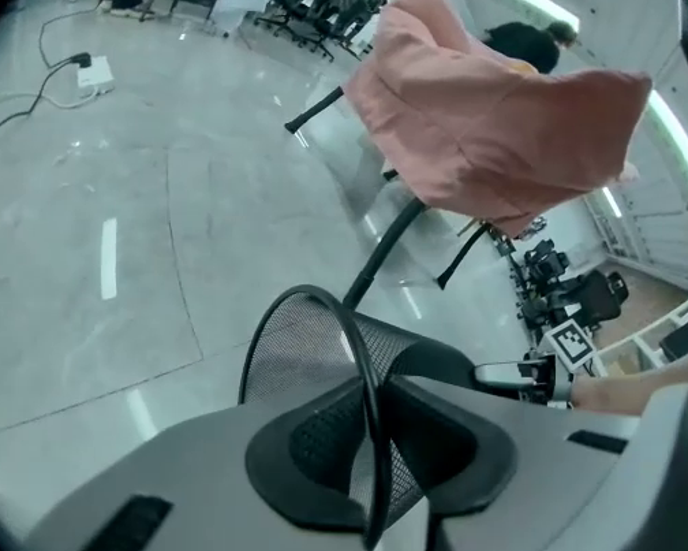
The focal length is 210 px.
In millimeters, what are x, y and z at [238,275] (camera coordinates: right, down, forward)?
(-166, 0, 314)

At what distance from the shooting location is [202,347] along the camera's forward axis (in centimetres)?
23.8

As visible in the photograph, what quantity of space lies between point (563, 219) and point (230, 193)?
19.605ft

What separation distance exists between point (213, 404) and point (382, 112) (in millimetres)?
538

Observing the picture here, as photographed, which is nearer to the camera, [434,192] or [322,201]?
[434,192]

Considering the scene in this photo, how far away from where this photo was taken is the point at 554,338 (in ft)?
0.609

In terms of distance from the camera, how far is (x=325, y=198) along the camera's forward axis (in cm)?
54.9

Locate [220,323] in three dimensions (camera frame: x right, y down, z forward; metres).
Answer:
(-0.172, 0.064, 0.267)

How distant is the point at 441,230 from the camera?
112.2 centimetres

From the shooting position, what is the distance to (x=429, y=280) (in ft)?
2.308

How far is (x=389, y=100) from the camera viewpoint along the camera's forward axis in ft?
1.049

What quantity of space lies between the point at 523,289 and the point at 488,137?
11.925 ft

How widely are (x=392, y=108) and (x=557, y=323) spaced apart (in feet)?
7.834

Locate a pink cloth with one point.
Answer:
(489,101)

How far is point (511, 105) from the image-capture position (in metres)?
0.164

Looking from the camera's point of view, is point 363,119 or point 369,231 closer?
point 363,119

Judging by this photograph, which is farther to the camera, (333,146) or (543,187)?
(333,146)

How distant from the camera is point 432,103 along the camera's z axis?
0.833 ft

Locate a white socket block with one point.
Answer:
[89, 70]
